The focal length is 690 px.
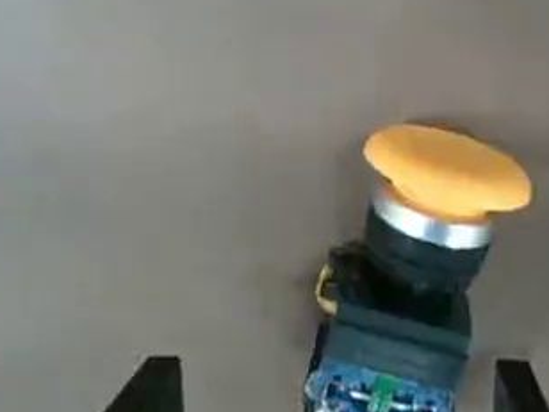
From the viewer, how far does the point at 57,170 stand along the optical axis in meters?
0.187

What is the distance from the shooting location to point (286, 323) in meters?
0.190

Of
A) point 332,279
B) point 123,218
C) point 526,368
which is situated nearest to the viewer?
point 526,368

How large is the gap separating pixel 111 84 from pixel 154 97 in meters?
0.011

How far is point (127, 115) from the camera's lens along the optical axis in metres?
0.179

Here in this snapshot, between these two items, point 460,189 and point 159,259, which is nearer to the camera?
point 460,189

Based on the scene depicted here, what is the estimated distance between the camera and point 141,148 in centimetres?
18.1

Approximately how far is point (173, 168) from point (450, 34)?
0.252 ft

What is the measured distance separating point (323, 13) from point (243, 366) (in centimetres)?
9.8

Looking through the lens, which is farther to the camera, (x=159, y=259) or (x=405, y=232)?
(x=159, y=259)

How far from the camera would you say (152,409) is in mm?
134

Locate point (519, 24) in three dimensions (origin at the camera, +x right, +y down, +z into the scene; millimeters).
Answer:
(57, -43, 154)

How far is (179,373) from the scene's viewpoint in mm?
150

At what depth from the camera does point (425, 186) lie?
0.141m

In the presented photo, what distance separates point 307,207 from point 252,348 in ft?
0.144

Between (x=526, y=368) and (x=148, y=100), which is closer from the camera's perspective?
(x=526, y=368)

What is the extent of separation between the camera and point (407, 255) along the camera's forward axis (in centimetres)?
14.9

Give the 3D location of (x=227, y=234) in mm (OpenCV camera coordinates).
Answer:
(-12, 7, 184)

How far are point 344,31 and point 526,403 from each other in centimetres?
9.2

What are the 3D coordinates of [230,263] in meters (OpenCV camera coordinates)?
(-0.011, 0.015, 0.187)

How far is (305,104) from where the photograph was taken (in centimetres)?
17.0

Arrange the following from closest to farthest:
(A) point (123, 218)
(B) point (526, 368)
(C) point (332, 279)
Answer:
(B) point (526, 368)
(C) point (332, 279)
(A) point (123, 218)
